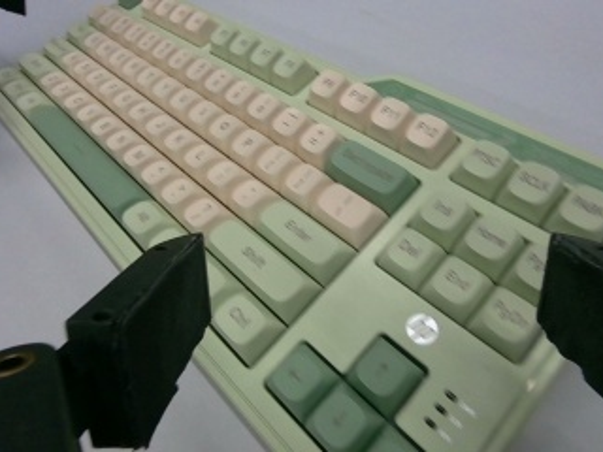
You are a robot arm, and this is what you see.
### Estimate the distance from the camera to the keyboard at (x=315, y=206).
16.2 centimeters

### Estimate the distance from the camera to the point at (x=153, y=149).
21.1 centimeters

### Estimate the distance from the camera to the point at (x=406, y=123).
16.9 centimeters

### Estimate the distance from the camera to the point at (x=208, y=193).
18.8 centimeters

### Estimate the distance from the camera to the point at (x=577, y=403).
12.9 centimeters

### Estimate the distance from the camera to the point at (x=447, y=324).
12.9 centimeters

